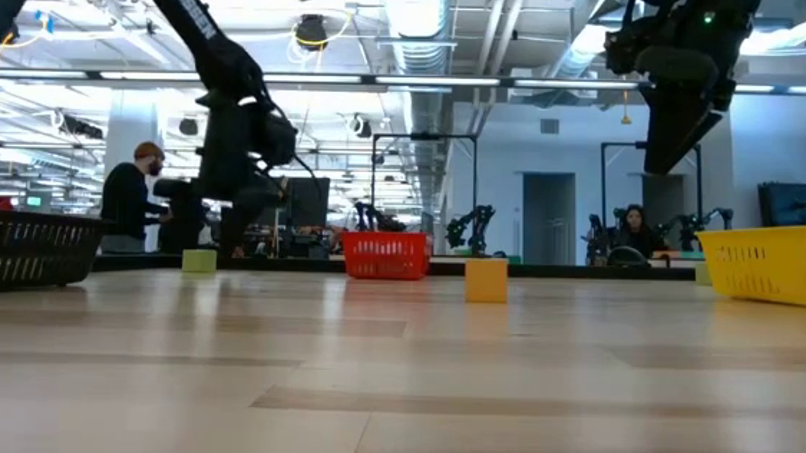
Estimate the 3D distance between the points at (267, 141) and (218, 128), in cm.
7.4
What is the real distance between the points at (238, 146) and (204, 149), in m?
0.04
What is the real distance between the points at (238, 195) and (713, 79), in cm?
52.8
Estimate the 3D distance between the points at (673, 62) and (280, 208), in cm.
49.3
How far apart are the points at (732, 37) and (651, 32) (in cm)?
6.2
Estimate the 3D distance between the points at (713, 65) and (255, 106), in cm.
56.8
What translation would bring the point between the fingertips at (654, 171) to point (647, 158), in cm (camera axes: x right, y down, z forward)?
-2.0, -1.0, -2.7
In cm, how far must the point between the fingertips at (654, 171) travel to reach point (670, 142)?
4.9
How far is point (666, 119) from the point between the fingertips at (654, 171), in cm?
6.1
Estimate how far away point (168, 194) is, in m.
0.65
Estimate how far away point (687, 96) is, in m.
0.38
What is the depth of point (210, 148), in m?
0.63
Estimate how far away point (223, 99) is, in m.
0.63
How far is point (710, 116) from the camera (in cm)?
44.7
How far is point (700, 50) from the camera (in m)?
0.34
